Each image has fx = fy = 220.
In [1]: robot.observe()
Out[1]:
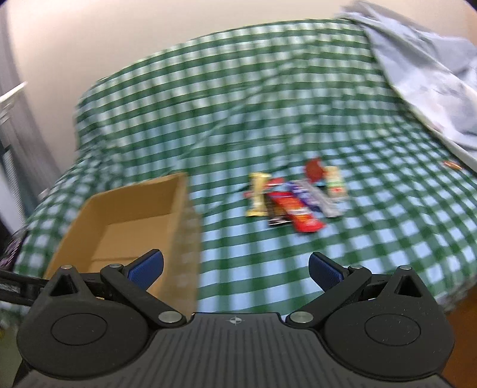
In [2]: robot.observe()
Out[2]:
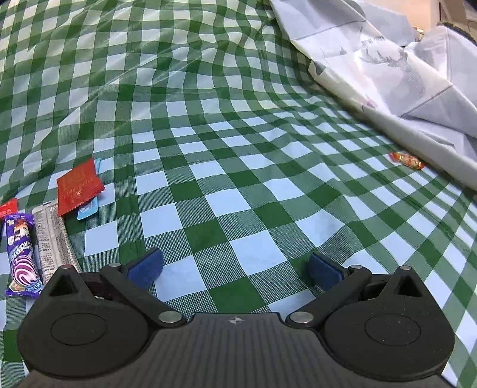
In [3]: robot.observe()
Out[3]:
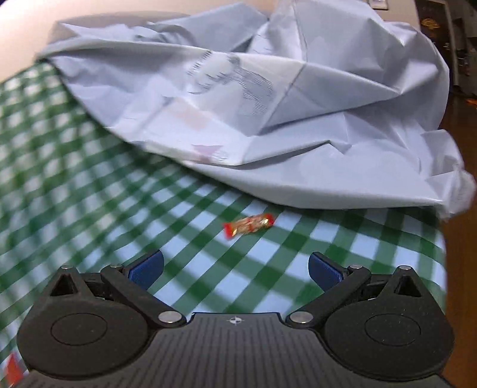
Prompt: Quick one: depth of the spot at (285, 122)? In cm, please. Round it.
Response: About 45 cm

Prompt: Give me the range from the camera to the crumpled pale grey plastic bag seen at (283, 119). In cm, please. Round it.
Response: About 44 cm

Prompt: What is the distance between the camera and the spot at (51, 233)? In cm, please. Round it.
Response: About 31 cm

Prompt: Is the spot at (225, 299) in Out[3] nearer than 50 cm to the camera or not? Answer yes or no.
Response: Yes

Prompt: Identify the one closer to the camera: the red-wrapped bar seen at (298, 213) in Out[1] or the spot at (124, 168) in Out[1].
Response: The red-wrapped bar seen at (298, 213) in Out[1]

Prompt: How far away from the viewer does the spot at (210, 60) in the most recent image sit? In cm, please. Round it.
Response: About 44 cm

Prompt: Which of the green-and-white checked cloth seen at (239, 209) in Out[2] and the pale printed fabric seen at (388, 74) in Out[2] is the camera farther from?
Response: The pale printed fabric

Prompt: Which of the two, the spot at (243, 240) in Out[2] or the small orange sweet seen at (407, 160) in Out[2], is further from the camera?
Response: The small orange sweet seen at (407, 160) in Out[2]

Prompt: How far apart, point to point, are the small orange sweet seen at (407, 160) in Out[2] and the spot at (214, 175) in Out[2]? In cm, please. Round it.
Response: About 30 cm

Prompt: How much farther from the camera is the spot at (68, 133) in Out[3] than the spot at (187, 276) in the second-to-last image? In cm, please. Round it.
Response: 24 cm

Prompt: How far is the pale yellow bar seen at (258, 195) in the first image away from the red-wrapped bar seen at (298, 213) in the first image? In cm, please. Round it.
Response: About 10 cm

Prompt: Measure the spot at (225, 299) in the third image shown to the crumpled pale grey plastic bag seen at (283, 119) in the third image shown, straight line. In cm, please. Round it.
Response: About 37 cm

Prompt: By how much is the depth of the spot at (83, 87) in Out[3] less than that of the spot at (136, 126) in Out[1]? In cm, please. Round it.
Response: 29 cm

